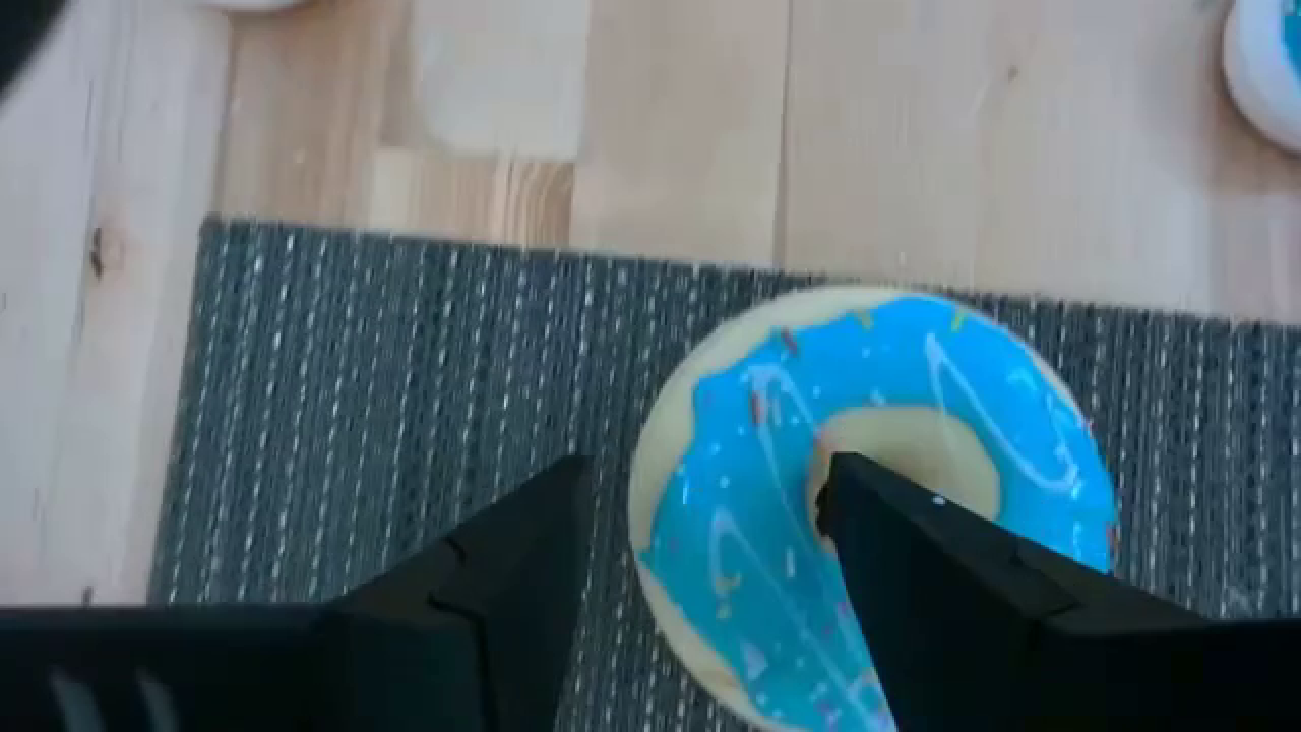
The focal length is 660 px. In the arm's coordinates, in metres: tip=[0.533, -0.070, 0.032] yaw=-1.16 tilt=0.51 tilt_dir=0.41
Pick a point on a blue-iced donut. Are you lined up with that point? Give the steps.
Blue-iced donut: pixel (879, 373)
Going straight down, the gripper lands at: (716, 488)
Error right in the picture ≈ 0.027 m
Error up in the picture ≈ 0.019 m
Picture right, in the arm's axes = (cos(yaw), sin(yaw)) = (cos(-1.16), sin(-1.16)) = (0.399, -0.917)
Picture up, in the arm's axes = (-sin(yaw), cos(yaw)) = (0.917, 0.399)
Move = error right × picture right + error up × picture up = 0.027 × (0.399, -0.917) + 0.019 × (0.917, 0.399) = (0.028, -0.017) m
Target = tip + move = (0.533, -0.070) + (0.028, -0.017) = (0.561, -0.087) m
Length of the move = √(0.028² + (-0.017)²) = 0.033 m
Lined up (within 0.02 m)? 0.033 ≥ 0.02, so no
